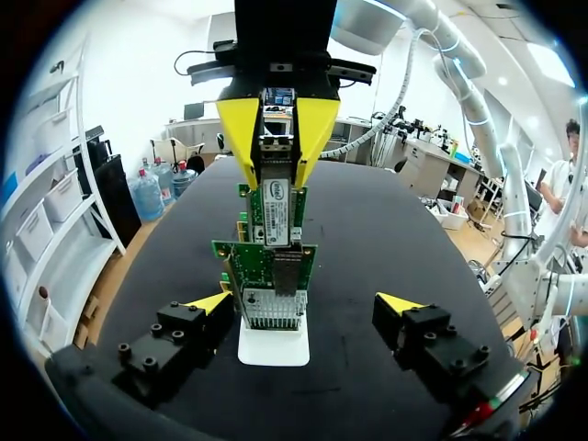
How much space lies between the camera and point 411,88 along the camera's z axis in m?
2.093

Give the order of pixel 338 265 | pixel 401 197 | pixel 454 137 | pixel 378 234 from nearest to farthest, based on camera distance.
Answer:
pixel 338 265
pixel 378 234
pixel 401 197
pixel 454 137

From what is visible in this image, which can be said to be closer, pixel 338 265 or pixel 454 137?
pixel 338 265

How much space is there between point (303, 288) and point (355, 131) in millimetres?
2821

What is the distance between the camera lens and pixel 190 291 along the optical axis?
230mm

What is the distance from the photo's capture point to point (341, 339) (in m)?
0.205

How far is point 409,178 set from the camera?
1804 mm

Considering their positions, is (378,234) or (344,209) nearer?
(378,234)

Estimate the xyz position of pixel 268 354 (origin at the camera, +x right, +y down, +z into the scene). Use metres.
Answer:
(-0.038, 0.144, 0.179)

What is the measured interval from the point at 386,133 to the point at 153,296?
2.631m

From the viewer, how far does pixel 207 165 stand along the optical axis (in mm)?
2483

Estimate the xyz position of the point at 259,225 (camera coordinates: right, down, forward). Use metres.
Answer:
(-0.045, 0.001, 0.197)

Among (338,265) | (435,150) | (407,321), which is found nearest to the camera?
(407,321)

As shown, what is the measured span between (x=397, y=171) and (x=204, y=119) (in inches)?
88.90

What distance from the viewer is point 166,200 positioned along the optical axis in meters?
1.596

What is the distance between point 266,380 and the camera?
15.5 centimetres

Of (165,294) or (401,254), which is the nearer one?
(165,294)

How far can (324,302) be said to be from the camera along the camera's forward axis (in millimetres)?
247

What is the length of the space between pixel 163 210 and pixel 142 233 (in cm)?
32.9

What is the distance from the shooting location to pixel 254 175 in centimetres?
9.7

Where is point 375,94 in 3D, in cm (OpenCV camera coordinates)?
(108.7, -196.9, 228.1)

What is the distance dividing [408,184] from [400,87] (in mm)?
1775

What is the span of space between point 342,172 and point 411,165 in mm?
1580
